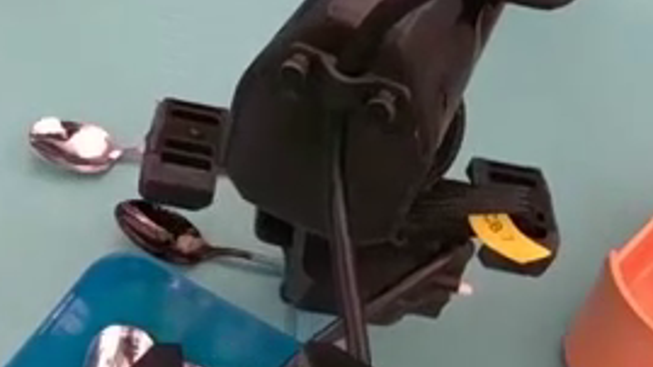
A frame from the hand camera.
Question: Which of pixel 496,71 and pixel 25,283 is at the front, depth-wise?
Answer: pixel 25,283

Question: Please tell me the depth of pixel 268,30 as seen from the camera. Give it in centimeters.
Answer: 56.6

Question: Distance from camera to pixel 508,346: does it exceed 20 cm? Answer yes or no.
Answer: yes

Question: need distance pixel 25,283 to pixel 508,346
Give it in centimeters.
Answer: 25.6

Question: Which of pixel 83,336 and pixel 129,117 is at the front, depth-wise?
Answer: pixel 83,336

